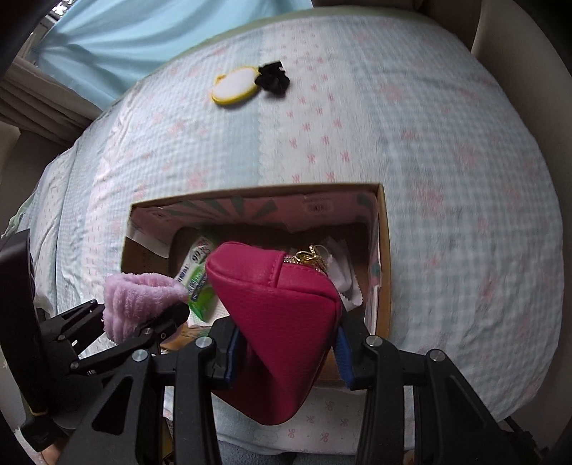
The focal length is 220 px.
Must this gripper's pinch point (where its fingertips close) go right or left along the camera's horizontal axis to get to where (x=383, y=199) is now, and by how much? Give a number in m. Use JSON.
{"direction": "right", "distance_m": 0.075}

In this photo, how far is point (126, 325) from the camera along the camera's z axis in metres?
0.12

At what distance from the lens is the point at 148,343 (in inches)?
4.26

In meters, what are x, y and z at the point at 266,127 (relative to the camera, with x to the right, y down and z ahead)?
(-0.031, -0.184, 0.312)

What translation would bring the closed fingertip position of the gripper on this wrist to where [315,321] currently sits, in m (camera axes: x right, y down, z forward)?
(0.011, -0.005, -0.044)

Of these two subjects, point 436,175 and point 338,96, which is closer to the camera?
point 436,175

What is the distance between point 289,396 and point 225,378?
0.04m

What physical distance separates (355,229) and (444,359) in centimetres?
19.5

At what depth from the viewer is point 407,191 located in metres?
0.24

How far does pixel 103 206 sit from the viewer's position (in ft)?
1.38

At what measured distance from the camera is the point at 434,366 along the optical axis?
0.06 metres

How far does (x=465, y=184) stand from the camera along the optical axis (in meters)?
0.21

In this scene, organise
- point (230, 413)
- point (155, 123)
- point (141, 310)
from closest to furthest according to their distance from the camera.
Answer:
point (141, 310) → point (230, 413) → point (155, 123)

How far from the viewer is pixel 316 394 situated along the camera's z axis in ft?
0.74

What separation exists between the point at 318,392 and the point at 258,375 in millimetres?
186

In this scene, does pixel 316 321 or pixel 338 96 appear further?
pixel 338 96

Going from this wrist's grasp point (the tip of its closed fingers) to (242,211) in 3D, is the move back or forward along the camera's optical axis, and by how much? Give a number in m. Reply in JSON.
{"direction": "forward", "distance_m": 0.106}

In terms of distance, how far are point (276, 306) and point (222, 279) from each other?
2.5 centimetres

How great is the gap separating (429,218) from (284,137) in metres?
0.23

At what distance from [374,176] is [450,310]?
7.62 inches

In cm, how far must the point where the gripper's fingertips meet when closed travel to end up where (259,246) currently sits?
15.7

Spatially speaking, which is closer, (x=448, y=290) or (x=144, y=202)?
(x=448, y=290)

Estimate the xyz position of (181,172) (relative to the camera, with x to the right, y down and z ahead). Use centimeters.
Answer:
(-18.7, -12.8, 34.7)

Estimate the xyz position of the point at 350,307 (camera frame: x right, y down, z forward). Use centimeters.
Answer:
(6.9, 6.8, 22.2)

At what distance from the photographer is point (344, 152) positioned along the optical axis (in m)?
0.27

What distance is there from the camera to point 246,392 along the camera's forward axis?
0.09 m

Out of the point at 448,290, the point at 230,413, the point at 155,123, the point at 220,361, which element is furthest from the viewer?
the point at 155,123
